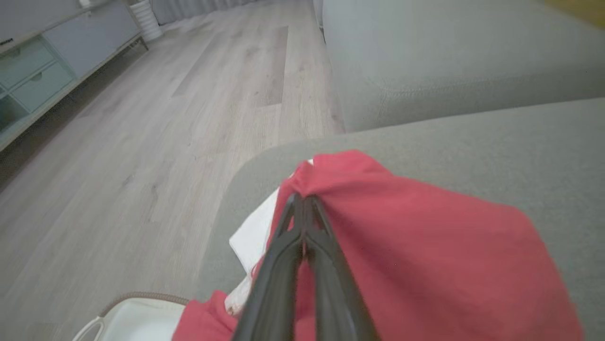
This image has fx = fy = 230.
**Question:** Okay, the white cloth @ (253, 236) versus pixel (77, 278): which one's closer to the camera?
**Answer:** white cloth @ (253, 236)

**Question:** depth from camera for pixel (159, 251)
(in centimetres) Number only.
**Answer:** 71.0

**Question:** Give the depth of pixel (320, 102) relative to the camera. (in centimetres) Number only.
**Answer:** 107.8

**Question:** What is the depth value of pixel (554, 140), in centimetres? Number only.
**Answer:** 24.6

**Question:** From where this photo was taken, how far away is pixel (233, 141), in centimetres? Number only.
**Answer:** 100.4

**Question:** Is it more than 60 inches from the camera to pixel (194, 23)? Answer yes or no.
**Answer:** yes

